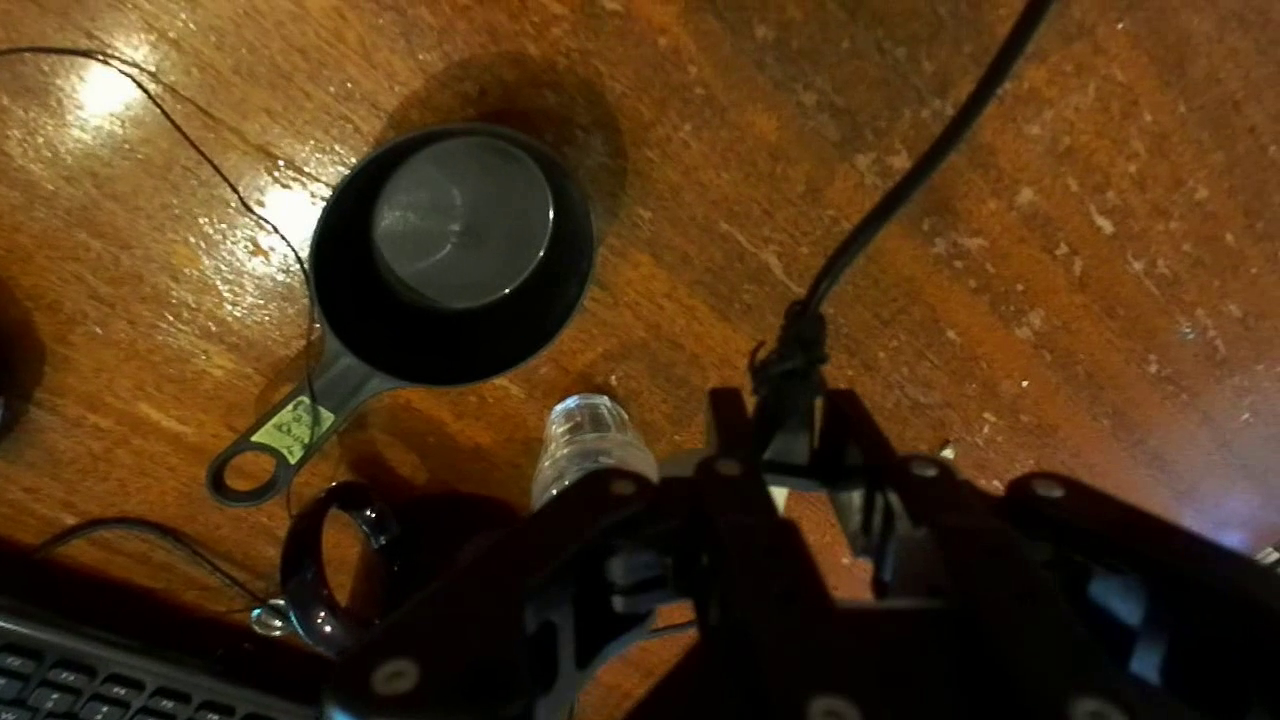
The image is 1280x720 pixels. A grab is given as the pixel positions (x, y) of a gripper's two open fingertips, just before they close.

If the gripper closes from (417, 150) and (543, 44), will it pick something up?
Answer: No

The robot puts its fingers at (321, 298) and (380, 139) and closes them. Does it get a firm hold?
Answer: No

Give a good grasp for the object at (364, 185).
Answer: [[253, 181], [436, 260]]

